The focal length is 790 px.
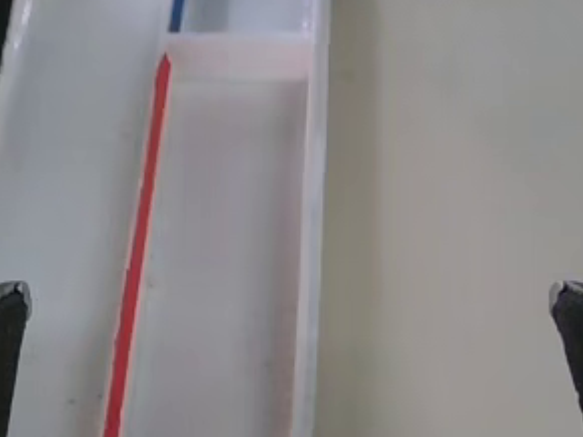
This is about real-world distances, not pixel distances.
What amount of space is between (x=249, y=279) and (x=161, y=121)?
49mm

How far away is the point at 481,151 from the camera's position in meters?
0.19

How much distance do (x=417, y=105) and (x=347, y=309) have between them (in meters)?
0.06

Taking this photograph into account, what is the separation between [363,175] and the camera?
0.19 metres

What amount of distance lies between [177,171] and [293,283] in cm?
4.1

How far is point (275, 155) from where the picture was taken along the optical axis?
0.19 metres

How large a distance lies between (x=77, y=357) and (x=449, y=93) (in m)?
0.11

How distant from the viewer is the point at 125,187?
18.9 centimetres

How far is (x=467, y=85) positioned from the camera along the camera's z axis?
20.3 cm

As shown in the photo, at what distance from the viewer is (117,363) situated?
6.60 inches

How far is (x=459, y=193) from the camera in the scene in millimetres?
188

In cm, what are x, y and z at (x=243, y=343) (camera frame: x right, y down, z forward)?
(-1.1, 2.7, 17.0)

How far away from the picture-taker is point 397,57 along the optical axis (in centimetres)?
20.8

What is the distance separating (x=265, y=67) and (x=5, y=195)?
0.236ft

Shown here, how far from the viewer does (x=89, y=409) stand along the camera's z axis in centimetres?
16.3

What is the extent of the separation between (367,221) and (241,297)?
3.4 centimetres

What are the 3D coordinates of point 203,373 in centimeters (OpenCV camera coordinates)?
(-1.9, 3.3, 16.6)

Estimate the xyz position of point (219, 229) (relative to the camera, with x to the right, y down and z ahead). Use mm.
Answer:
(-17, 3, 183)
